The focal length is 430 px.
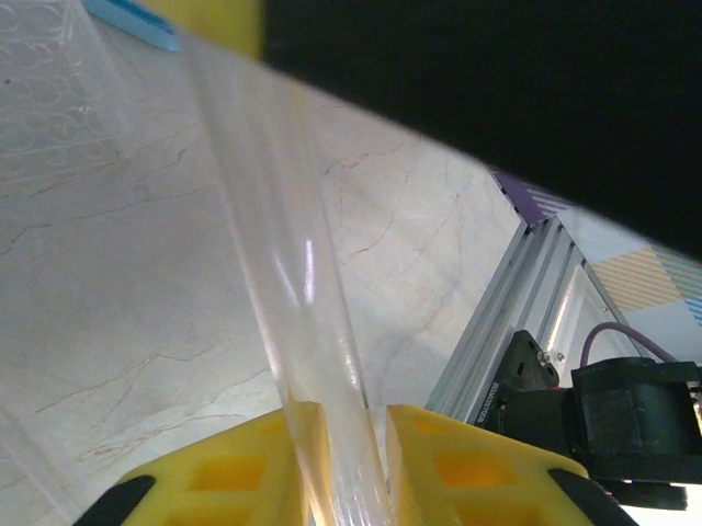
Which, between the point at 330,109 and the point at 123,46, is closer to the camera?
the point at 123,46

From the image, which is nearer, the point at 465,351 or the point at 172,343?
the point at 172,343

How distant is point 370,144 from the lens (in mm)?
379

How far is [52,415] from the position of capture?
0.188m

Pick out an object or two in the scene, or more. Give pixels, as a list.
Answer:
- clear tube [280, 251]

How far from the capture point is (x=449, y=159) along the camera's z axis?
451 mm

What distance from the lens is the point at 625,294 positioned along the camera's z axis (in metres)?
0.574

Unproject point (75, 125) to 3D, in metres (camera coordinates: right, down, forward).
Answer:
(-0.146, -0.075, 0.231)

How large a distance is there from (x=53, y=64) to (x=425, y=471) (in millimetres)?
279

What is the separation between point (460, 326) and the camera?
378mm

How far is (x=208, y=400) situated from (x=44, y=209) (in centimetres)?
12.7

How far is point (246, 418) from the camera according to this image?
24.0 centimetres

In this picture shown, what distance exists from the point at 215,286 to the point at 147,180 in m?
0.073

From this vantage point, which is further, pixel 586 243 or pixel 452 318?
pixel 586 243

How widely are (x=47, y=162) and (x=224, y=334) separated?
12.7cm

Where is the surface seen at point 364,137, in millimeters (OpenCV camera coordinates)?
(17, -111, 377)

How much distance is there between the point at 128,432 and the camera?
20.3 centimetres

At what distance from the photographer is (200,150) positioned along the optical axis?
27.4cm
